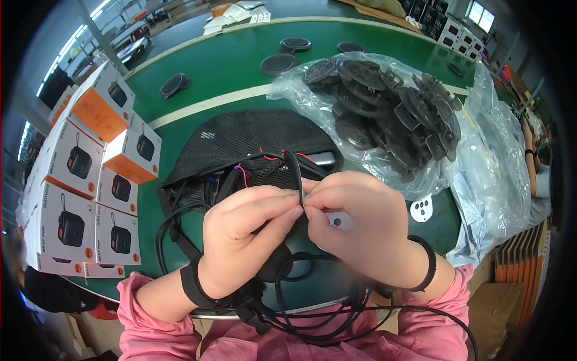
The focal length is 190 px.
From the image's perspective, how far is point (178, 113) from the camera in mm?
356

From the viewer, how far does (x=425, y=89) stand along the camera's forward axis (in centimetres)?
23.4

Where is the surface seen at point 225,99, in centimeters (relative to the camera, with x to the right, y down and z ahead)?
(-12.2, -18.4, 35.9)

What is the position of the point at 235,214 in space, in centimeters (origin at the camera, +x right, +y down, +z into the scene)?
(-3.4, 2.2, 13.2)

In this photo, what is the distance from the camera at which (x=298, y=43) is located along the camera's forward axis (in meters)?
0.41

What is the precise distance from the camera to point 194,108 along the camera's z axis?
35.7 centimetres

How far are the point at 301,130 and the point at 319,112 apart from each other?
3.47 inches

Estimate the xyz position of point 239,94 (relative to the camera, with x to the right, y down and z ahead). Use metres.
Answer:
(-0.091, -0.193, 0.360)

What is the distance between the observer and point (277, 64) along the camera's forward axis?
386 mm

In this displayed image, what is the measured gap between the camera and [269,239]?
14.4 centimetres

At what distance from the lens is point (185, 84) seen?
39.6 cm

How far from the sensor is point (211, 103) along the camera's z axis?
1.175ft

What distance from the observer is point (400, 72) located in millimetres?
288
